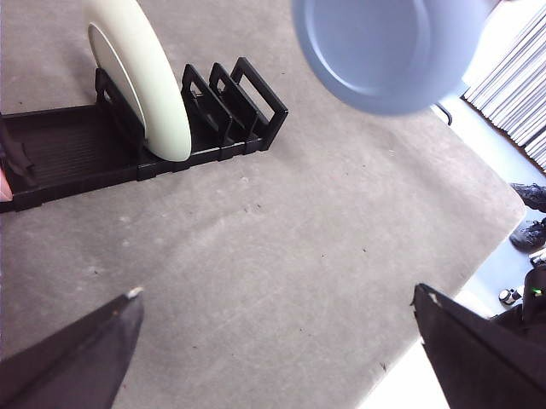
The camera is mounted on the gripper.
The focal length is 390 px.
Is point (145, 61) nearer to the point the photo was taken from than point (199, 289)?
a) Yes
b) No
a) Yes
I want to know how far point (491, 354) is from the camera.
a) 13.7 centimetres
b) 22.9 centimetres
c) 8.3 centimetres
c) 8.3 centimetres
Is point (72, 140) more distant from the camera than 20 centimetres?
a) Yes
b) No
a) Yes
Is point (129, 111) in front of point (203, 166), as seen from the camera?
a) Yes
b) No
a) Yes
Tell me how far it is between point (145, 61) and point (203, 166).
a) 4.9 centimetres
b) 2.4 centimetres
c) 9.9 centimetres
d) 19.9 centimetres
d) 19.9 centimetres
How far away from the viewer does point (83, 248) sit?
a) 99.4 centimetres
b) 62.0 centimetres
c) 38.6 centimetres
c) 38.6 centimetres
